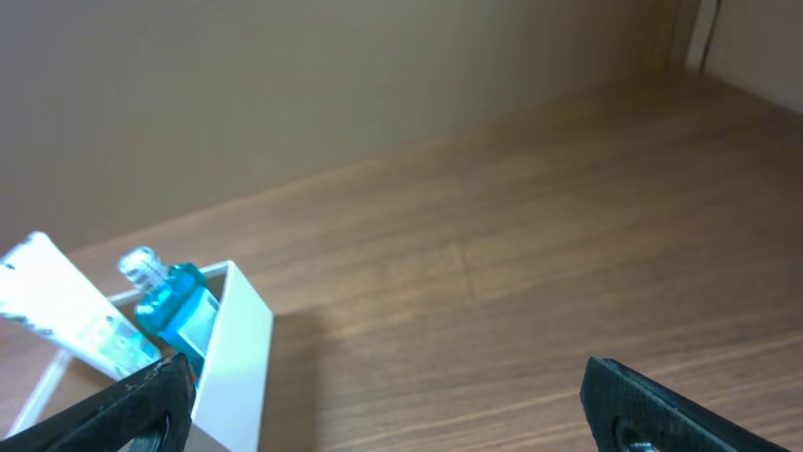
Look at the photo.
<question>fingertips to the bottle located at column 177, row 308, forward component along the gripper's axis only? Measure in millimeters. Roughly is fine.</question>
<answer>~255 mm</answer>
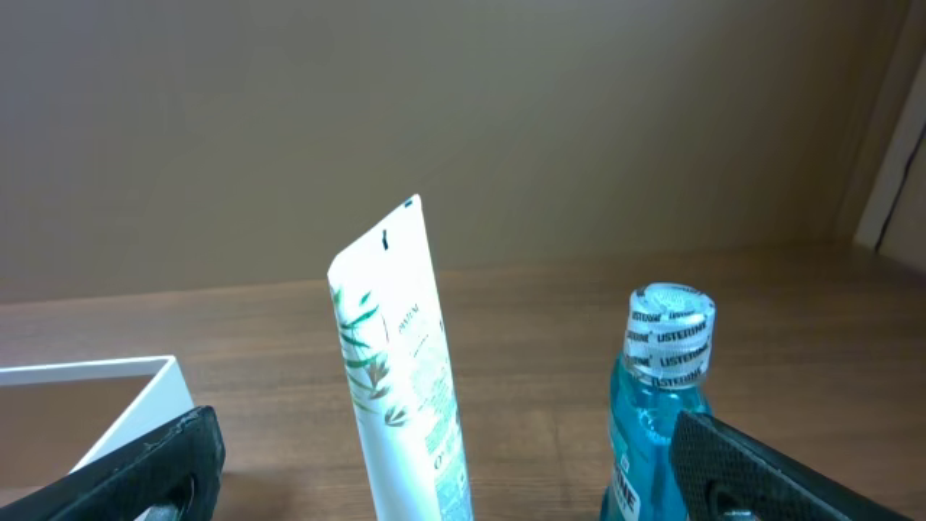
<question>fingertips to the bottle located at column 660, row 366, forward component along the gripper's axis only? Measure in millimeters. Roughly is fine.</question>
<answer>~68 mm</answer>
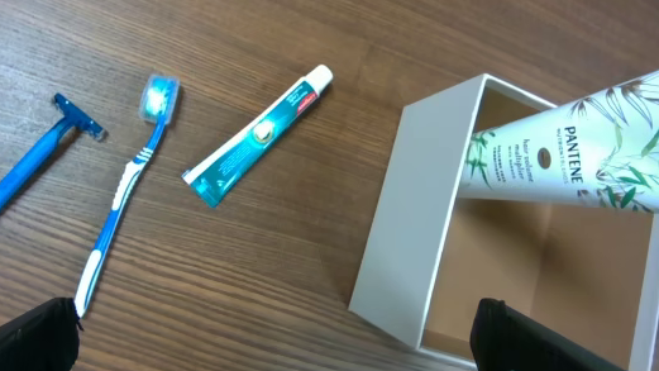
<question>fingertips to the white tube, forward component along the gripper's axis only? Measure in millimeters. Roughly is fine.</question>
<answer>~115 mm</answer>
